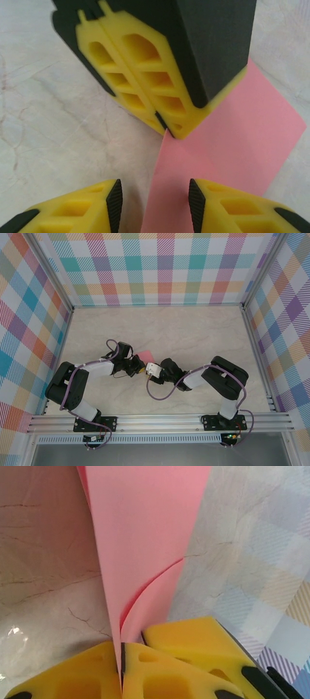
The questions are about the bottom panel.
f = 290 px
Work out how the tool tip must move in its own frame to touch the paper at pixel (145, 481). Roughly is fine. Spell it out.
right zero inches, up two inches and forward two inches
